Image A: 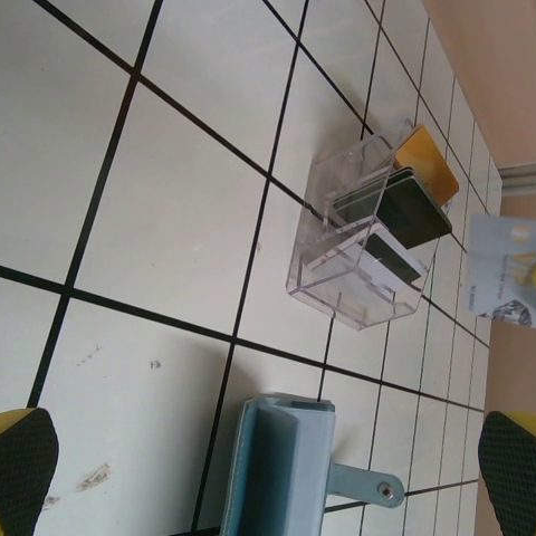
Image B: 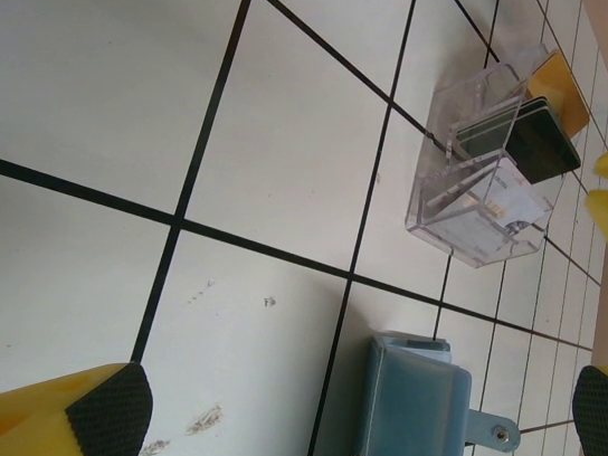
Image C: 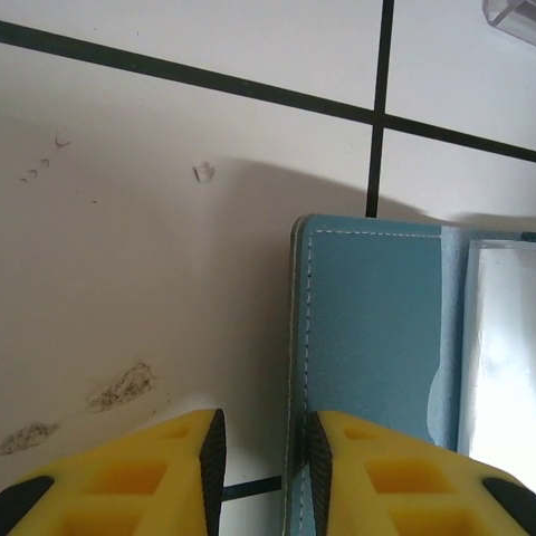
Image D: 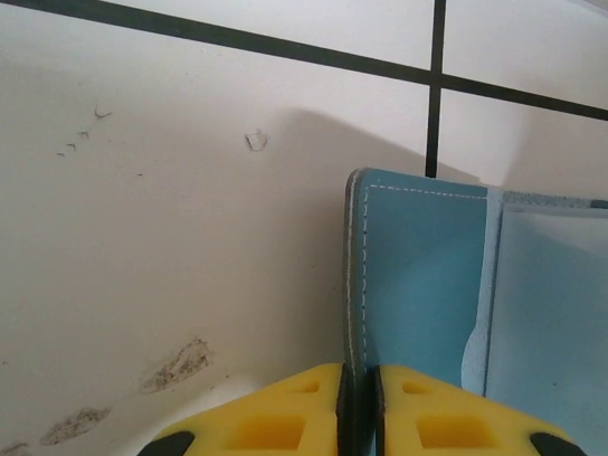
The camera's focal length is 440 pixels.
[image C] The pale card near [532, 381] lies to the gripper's right.
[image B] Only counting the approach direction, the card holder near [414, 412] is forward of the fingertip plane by 89 millimeters.
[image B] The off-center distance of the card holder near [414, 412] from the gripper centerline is 28 millimeters to the right.
